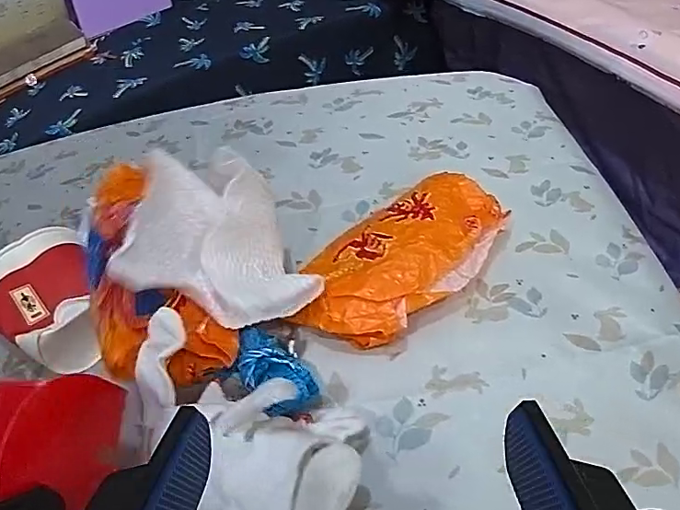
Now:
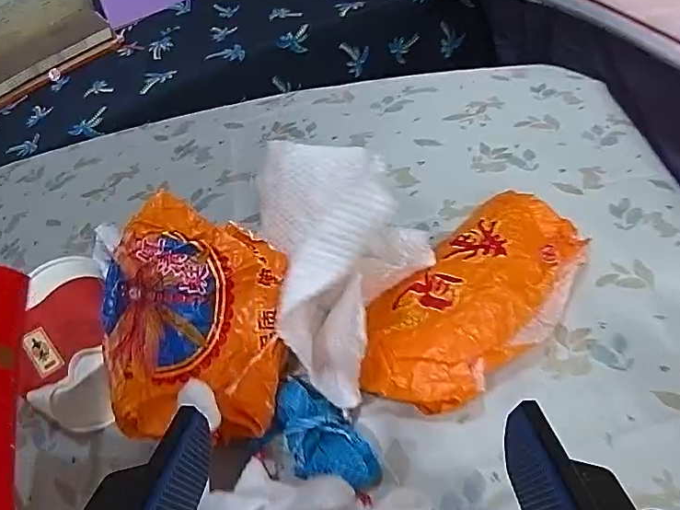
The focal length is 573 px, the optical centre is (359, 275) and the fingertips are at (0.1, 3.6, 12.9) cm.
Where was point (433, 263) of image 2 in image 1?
[370, 226]
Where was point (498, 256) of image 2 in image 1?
[425, 219]
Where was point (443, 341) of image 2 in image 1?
[372, 283]
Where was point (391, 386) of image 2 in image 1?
[327, 320]
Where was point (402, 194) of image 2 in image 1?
[346, 178]
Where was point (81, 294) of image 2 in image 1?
[64, 257]
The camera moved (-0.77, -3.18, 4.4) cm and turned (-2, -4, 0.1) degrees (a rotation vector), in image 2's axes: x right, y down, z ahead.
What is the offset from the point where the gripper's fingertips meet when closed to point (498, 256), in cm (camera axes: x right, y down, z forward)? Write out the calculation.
Match in image 1: (425, 219)
Lens distortion: small
Corrected for the turn = (425, 219) rotated by (2, 4, -0.1) degrees = (466, 198)
Disparity in y = 198 - 256 = -58 px
Pixels from centre = 198 - 275 = -77 px
Depth = (focal length × move down - pixels from centre × move ahead) / disparity = (573 × (-3.18) - (-77) × 4.4) / (-58) = (-1822.14 - (-338.8)) / (-58) = -1483.34 / (-58) = 25.6 cm
Right of the camera = (x - centre x) × depth / focal length = (498 - 359) × 25.6 / 573 = 6.2 cm
Down from the camera = (y - centre y) × depth / focal length = (256 - 275) × 25.6 / 573 = -0.8 cm
Offset = (right, down, depth) - fingertips = (6.2, -0.8, 25.6) - (0.1, 3.6, 12.9) = (6.1, -4.4, 12.7) cm
Is that point where the fingertips would close? no
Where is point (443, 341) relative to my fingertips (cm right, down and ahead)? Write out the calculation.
Match in image 1: (372, 283)
Lens distortion: small
Corrected for the turn = (372, 283) rotated by (2, 4, -0.1) degrees = (412, 263)
Disparity in y = 263 - 341 = -78 px
Pixels from centre = 263 - 275 = -12 px
Depth = (focal length × move down - pixels from centre × move ahead) / disparity = (573 × (-3.18) - (-12) × 4.4) / (-78) = (-1822.14 - (-52.8)) / (-78) = -1769.34 / (-78) = 22.7 cm
Right of the camera = (x - centre x) × depth / focal length = (443 - 359) × 22.7 / 573 = 3.3 cm
Down from the camera = (y - centre y) × depth / focal length = (341 - 275) × 22.7 / 573 = 2.6 cm
Offset = (right, down, depth) - fingertips = (3.3, 2.6, 22.7) - (0.1, 3.6, 12.9) = (3.2, -1.0, 9.8) cm
Is that point where the fingertips would close? no
